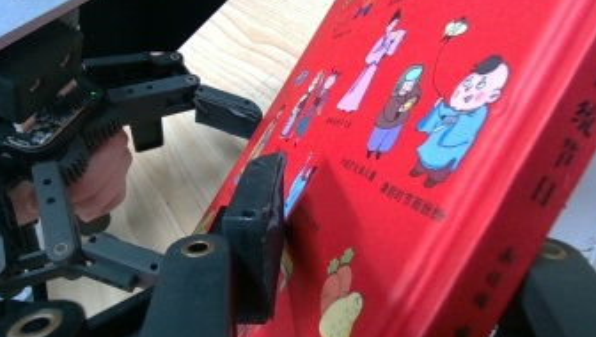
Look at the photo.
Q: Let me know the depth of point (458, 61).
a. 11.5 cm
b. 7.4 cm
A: b
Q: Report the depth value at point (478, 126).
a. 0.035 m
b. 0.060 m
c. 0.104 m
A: b
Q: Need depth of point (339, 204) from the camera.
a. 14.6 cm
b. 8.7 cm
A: b
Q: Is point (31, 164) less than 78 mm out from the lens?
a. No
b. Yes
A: a
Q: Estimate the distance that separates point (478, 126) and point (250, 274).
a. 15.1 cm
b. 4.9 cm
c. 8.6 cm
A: b
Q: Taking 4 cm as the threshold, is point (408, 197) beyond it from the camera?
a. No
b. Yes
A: b
